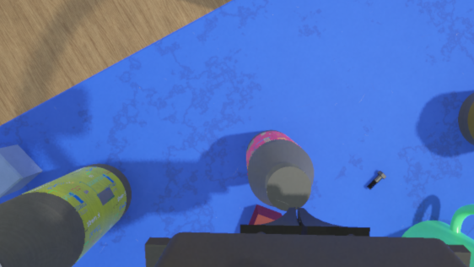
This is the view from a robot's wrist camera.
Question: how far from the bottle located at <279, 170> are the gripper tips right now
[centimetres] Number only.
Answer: 3.9

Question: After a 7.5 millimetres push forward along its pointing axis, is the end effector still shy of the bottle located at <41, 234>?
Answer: Yes

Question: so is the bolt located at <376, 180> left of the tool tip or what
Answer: No

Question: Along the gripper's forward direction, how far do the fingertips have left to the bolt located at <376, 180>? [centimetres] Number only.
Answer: 16.4

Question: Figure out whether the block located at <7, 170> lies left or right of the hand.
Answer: left

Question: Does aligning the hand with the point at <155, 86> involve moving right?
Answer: No

